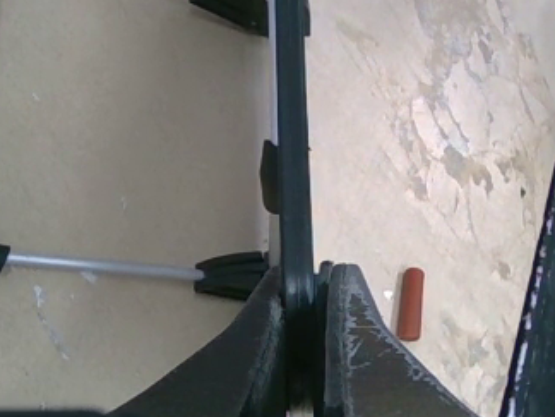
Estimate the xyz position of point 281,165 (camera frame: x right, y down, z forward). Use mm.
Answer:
(1, -8, 137)

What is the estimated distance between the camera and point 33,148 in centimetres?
31.9

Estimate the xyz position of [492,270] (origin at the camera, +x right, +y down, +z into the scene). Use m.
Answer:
(0.138, 0.039, 0.461)

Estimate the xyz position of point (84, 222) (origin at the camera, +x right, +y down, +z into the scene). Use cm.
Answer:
(-8.0, 0.5, 32.0)

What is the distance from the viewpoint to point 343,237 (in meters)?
0.399

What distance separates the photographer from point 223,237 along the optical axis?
35.6cm

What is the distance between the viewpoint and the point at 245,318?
0.116 metres

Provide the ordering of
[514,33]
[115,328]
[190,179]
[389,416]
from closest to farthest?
[389,416] < [115,328] < [190,179] < [514,33]

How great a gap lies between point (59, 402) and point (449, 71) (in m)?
0.350

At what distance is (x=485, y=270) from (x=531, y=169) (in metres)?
0.118

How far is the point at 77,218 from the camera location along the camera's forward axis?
319mm

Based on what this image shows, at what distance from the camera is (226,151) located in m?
0.375

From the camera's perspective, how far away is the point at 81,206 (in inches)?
12.64

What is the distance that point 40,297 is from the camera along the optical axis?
298 mm

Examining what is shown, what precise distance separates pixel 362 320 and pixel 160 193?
242mm

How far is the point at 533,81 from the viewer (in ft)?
1.899

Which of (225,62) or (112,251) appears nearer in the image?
(112,251)

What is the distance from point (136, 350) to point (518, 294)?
0.866 ft

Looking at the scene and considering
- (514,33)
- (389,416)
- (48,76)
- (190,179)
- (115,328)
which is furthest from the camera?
(514,33)

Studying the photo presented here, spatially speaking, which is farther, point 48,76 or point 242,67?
point 242,67

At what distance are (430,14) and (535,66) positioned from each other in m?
0.122

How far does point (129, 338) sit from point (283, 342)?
220 mm

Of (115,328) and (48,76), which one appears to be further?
(48,76)
